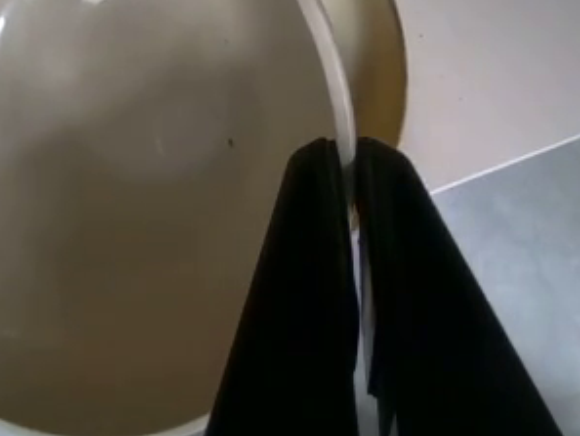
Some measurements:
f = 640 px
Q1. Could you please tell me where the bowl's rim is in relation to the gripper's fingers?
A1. The bowl's rim is between the two black fingers of the gripper.

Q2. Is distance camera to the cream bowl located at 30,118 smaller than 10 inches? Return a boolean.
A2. true

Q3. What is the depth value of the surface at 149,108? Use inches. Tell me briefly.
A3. About 7 inches from the camera.

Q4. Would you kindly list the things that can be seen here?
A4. There is a cream bowl, a black gripper, a tan rounded shape, a pale surface and a grey area.

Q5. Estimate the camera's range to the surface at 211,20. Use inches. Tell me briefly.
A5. 7 inches or so.

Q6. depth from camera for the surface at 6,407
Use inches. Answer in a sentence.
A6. I'd say 6 inches.

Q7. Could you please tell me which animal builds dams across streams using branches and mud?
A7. The beaver.

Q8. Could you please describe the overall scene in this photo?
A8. A black two-fingered gripper is closed around the rim of a large, smooth, cream-coloured bowl. The bowl fills the left side of the view, with a tan rounded shape showing behind its rim. To the right there is a pale surface and a grey area separated by a thin light line.

